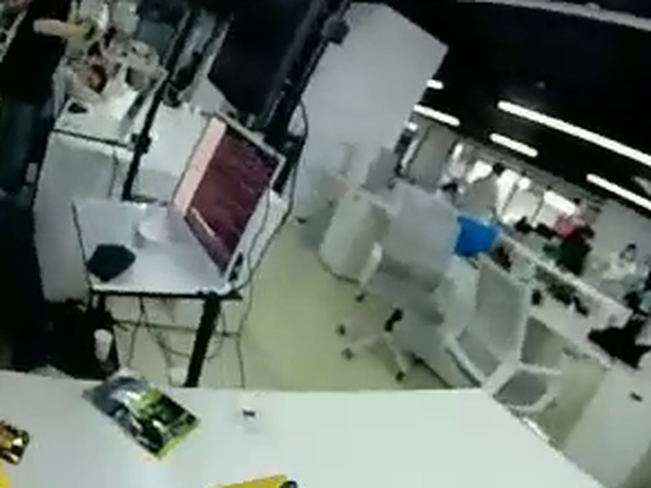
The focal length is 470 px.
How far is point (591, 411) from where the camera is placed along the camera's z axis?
6.384 ft

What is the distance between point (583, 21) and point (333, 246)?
2.600 m

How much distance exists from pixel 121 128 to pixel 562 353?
2.297 meters

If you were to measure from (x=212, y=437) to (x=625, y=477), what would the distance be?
2111mm

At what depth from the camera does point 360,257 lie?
12.141ft

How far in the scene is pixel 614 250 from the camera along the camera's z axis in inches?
182.58

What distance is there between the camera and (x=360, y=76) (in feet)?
15.088

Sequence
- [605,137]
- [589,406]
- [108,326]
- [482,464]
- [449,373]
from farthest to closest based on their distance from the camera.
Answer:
[605,137] → [449,373] → [589,406] → [108,326] → [482,464]

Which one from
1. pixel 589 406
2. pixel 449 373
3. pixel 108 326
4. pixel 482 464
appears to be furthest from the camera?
pixel 449 373

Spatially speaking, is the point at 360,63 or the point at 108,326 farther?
the point at 360,63

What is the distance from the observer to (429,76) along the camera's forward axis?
4767mm

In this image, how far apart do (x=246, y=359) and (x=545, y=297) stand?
200.4cm

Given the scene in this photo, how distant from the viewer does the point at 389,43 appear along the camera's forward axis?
14.923 feet

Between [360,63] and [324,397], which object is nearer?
[324,397]

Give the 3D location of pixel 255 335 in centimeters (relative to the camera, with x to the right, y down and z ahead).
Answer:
(-38.3, 46.3, 244.5)

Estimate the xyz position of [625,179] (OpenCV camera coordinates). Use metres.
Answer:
(3.311, -0.795, 4.517)

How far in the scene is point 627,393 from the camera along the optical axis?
1819 millimetres

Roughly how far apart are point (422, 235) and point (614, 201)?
3.295 metres

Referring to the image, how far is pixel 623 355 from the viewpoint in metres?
2.149

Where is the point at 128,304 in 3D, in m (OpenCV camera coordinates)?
(-1.016, 0.271, 2.227)

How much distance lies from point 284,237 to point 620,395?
3.107 meters

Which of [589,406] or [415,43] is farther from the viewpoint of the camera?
[415,43]

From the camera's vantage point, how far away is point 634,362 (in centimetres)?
210.3
